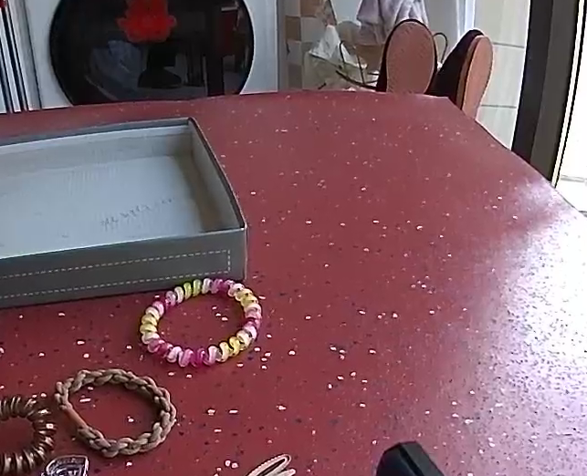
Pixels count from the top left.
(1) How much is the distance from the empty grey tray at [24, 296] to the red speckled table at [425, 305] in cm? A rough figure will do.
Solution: about 25 cm
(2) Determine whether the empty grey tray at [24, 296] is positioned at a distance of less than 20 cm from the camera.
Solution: nope
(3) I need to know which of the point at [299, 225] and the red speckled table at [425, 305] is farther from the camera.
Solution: the point at [299, 225]
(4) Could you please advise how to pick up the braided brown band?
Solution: Please pinch one side of the braided loop gently and lift it straight up, keeping clear of the coiled band beside it.
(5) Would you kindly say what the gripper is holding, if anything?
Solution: Nothing that can be seen.
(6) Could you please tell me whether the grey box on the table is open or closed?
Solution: It is open.
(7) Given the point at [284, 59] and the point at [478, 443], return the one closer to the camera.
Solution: the point at [478, 443]
